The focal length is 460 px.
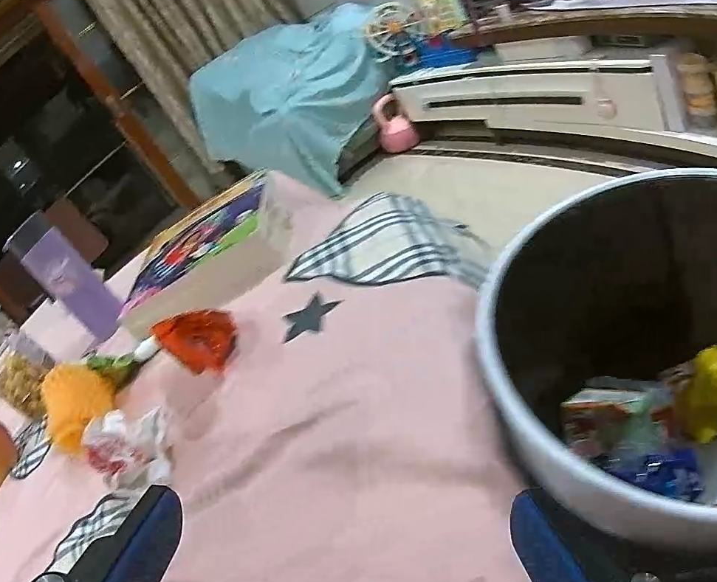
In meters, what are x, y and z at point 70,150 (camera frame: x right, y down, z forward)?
(-2.137, -1.160, 2.840)

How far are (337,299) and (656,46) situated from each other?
1.178 metres

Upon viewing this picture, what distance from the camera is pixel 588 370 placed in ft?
0.837

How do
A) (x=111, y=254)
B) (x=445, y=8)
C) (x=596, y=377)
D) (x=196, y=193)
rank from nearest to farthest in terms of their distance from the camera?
(x=596, y=377) → (x=445, y=8) → (x=196, y=193) → (x=111, y=254)

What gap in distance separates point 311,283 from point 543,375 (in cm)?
18.9

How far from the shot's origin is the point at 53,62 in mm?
2422

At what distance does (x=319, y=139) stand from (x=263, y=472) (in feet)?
5.708

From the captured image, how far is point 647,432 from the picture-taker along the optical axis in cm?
21.0

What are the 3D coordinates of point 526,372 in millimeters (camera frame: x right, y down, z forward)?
(82, 38, 209)

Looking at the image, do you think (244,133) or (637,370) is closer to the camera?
(637,370)

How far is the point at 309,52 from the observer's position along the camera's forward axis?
1.886 m

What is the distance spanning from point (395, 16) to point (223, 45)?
3.966 ft

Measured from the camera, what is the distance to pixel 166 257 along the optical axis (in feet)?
1.539

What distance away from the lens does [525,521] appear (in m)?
0.094

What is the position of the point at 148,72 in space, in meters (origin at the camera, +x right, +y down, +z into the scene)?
(-1.143, -1.278, 2.154)

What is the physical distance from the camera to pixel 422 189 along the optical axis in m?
1.590

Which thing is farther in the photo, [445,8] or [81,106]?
[81,106]

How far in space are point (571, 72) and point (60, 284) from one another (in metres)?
1.284

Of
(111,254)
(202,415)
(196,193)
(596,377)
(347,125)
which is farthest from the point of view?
(111,254)

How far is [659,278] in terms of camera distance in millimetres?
237

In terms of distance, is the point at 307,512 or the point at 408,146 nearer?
the point at 307,512

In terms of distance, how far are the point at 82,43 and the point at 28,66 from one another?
76.4cm

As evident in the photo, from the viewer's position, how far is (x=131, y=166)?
3221 mm
